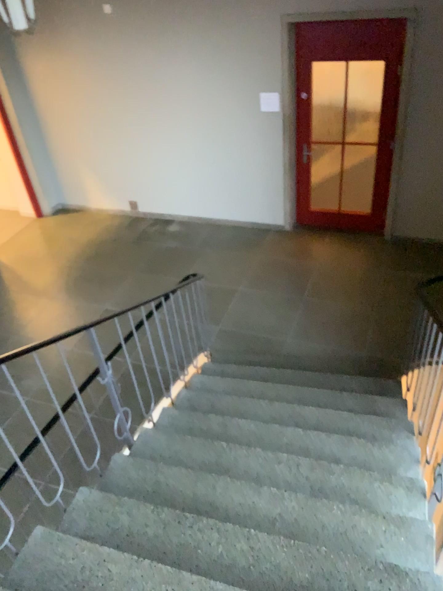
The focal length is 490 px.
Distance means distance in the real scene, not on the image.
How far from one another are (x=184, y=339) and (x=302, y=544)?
2.26 meters

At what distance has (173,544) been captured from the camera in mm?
2086

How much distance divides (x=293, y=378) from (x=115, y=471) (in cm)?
183

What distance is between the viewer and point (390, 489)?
2.53m

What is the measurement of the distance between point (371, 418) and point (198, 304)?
176 cm

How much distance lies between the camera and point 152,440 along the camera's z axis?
2936 mm

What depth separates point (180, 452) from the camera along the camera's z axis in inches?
111

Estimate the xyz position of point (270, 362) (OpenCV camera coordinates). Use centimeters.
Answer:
(44, 65, 438)

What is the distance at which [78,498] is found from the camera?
7.49 ft

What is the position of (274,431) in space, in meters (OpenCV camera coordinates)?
(0.34, 0.89, 3.10)

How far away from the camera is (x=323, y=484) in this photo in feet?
8.40

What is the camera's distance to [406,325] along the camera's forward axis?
4492 mm

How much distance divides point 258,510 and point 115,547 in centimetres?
66

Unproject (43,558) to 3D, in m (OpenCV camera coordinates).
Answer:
(-0.69, 1.05, 1.94)

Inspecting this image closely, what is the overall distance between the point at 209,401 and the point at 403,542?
168 cm

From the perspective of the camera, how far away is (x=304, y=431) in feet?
10.2

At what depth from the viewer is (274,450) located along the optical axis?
2.88m
